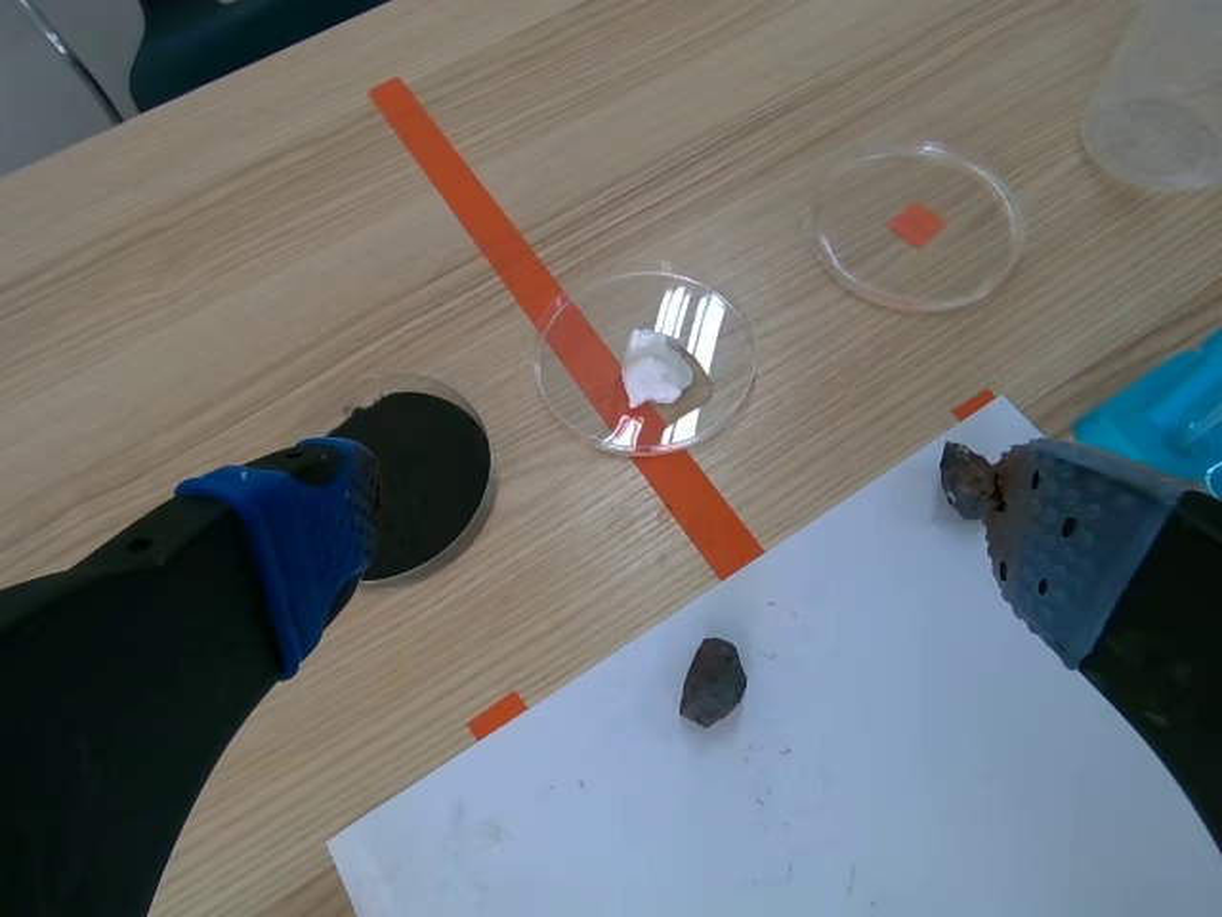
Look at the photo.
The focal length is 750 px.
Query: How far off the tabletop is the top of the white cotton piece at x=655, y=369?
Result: around 1.7cm
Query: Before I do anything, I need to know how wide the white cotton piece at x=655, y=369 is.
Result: around 2.5cm
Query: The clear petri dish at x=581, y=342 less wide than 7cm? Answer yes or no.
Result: no
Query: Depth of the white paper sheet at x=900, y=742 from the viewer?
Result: around 24.3cm
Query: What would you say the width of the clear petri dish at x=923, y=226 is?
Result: around 9.2cm
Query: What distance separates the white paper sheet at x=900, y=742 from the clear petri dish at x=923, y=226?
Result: around 22.1cm
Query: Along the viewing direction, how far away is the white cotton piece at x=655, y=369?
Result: around 29.2cm
